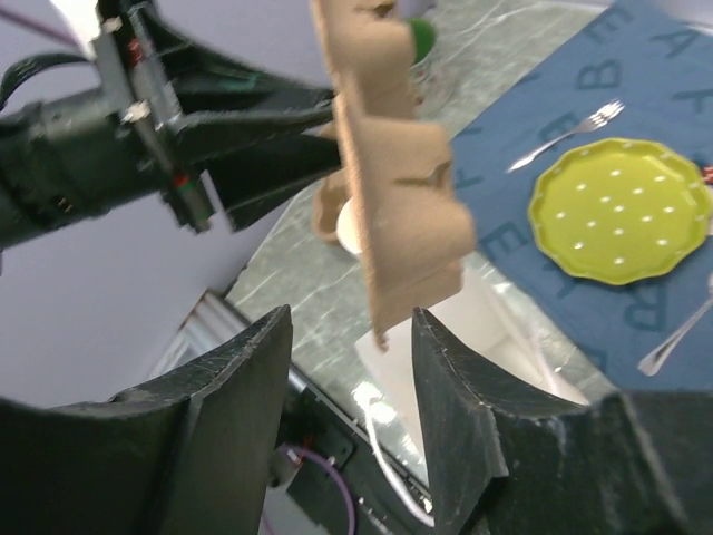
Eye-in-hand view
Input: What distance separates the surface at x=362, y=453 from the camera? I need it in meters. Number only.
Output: 0.585
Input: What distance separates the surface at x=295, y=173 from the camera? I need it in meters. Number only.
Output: 0.231
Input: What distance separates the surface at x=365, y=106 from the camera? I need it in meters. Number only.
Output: 0.219
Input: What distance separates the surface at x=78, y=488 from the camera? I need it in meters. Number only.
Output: 0.049
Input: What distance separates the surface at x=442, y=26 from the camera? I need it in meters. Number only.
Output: 0.786
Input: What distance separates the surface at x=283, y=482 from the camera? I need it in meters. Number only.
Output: 0.614
